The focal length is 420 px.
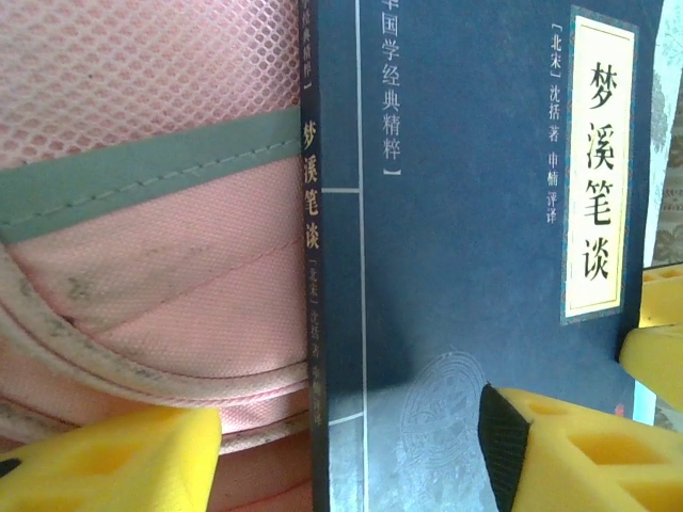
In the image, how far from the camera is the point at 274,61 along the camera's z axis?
8.4 centimetres

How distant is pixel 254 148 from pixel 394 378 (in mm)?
59

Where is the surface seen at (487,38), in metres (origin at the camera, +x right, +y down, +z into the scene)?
(0.034, -0.052, 0.099)

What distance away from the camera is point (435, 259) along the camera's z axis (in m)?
0.099

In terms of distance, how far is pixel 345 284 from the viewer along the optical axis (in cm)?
8.6

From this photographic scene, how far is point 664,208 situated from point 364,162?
718mm

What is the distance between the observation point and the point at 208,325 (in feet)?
0.273

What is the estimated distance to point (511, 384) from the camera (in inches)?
4.63

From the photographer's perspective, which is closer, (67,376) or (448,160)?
(67,376)

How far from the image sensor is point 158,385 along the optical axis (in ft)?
0.257

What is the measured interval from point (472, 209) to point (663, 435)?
59 millimetres

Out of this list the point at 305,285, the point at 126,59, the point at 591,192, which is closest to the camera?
the point at 126,59

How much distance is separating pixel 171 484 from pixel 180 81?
0.070 metres

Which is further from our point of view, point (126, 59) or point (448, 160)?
point (448, 160)

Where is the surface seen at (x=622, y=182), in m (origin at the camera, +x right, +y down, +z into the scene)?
(0.092, -0.025, 0.137)

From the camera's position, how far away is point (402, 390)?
0.097 m

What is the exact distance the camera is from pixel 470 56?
0.097 metres

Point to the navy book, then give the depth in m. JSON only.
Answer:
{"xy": [470, 267], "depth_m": 0.106}
